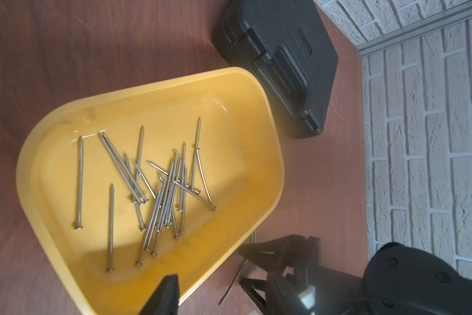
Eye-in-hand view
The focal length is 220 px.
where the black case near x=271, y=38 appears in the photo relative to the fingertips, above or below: above
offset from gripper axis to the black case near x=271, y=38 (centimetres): 6.2 to the right; 9.2 up
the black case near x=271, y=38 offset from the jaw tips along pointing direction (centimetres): 25.5
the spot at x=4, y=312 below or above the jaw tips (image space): below
